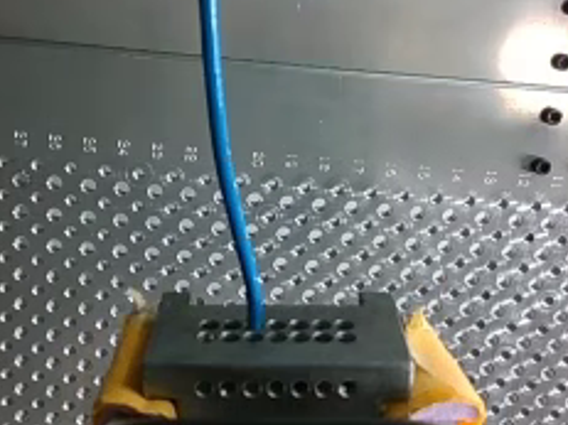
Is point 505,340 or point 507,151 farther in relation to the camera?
point 505,340

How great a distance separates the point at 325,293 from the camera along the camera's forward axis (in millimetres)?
466

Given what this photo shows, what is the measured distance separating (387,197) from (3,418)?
0.951 ft

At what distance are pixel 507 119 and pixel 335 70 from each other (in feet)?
0.34

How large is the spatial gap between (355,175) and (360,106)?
41 millimetres

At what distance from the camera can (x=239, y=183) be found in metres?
0.45

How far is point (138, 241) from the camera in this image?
1.487ft

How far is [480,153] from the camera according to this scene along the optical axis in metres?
0.45

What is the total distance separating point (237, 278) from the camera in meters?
0.46

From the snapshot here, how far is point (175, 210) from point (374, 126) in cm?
13.0

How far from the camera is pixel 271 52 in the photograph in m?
0.42

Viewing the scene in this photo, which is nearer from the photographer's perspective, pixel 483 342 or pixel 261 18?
pixel 261 18

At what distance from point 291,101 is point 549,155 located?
0.515 feet

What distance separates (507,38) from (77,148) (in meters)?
0.26

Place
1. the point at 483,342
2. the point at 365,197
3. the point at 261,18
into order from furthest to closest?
the point at 483,342, the point at 365,197, the point at 261,18

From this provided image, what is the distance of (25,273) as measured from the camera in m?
0.46

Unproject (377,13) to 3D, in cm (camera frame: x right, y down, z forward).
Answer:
(5.2, -11.1, 42.1)

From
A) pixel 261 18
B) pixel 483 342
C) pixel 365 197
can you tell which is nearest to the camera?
pixel 261 18

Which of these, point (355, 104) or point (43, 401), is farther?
point (43, 401)

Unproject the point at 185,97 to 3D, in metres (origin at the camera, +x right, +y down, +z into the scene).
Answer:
(-0.057, -0.067, 0.430)

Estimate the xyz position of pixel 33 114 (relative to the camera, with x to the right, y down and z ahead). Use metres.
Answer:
(-0.146, -0.057, 0.430)

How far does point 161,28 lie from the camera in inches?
16.49

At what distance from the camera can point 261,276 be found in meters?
0.46
